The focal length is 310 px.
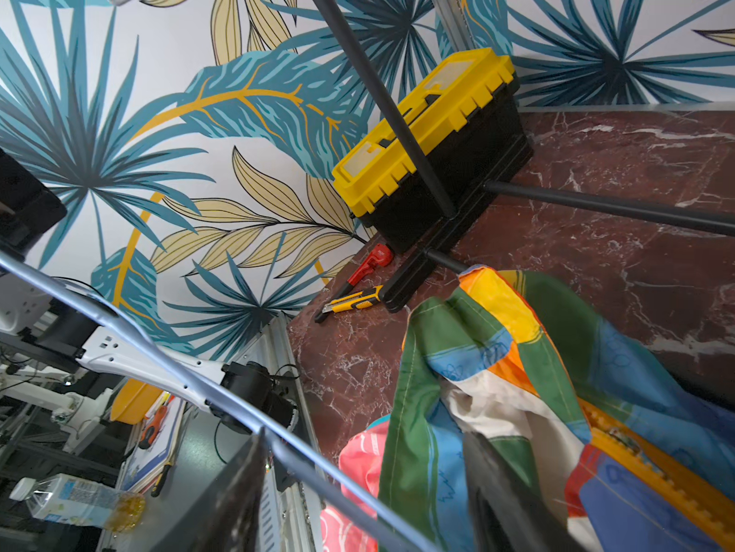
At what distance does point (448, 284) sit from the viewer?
1.715 feet

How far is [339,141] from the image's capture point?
2.306 ft

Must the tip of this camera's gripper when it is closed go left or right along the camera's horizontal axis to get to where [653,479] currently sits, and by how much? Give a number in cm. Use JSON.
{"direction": "right", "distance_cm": 11.4}

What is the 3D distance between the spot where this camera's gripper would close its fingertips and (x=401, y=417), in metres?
0.14

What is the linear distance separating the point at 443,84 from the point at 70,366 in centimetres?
73.0

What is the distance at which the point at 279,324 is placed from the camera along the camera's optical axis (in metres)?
0.79

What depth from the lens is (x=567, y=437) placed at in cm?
18.6

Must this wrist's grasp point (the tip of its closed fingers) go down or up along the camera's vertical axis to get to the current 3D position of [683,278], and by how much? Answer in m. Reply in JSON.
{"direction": "up", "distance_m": 0.047}

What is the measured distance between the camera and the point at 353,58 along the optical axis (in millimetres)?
408

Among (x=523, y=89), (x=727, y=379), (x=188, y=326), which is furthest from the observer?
(x=188, y=326)

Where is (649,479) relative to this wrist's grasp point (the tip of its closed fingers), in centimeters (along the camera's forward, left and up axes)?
(3.0, -11.3, -2.6)

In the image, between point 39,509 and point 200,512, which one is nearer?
point 200,512

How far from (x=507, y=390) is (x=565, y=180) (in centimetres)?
42.4

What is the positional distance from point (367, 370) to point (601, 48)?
2.059 ft

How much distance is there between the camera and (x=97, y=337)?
0.44 meters

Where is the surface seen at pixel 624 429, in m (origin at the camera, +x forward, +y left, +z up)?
(0.157, -0.128, -0.071)

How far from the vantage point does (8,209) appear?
211mm

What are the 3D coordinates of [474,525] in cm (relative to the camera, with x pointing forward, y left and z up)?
(8.8, -3.0, -6.5)

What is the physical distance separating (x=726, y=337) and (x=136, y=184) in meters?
0.86

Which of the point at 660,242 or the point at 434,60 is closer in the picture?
the point at 660,242

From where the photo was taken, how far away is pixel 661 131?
17.56 inches

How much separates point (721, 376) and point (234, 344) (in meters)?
0.85

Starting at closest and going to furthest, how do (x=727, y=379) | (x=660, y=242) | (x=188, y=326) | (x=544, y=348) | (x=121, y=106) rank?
1. (x=544, y=348)
2. (x=727, y=379)
3. (x=660, y=242)
4. (x=121, y=106)
5. (x=188, y=326)

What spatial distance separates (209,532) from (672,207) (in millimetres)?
501

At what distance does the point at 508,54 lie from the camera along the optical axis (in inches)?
25.80

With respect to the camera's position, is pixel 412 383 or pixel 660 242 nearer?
pixel 412 383

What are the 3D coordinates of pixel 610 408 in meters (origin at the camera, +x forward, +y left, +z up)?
(0.168, -0.129, -0.066)
